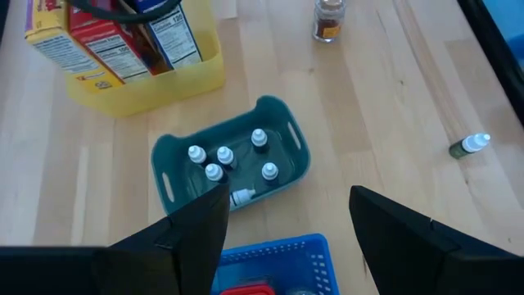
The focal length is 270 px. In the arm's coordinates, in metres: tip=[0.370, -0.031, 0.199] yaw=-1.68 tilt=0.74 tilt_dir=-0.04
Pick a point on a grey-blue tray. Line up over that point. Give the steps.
Grey-blue tray: pixel (168, 175)
Where the gripper would land: (285, 236)
Error right in the picture ≈ -0.127 m
Error up in the picture ≈ 0.060 m
Picture right, in the arm's axes = (cos(yaw), sin(yaw)) = (cos(-1.68), sin(-1.68)) = (-0.109, -0.994)
Picture up, in the arm's axes = (-sin(yaw), cos(yaw)) = (0.994, -0.109)
Move = error right * picture right + error up * picture up = -0.127 * (-0.109, -0.994) + 0.060 * (0.994, -0.109) = (0.073, 0.120) m
Goal = tip + move = (0.370, -0.031) + (0.073, 0.120) = (0.443, 0.089) m
Distance to move = sqrt(0.073^2 + 0.120^2) = 0.140 m
Already lined up (within 0.02 m)? 0.140 >= 0.02, so no
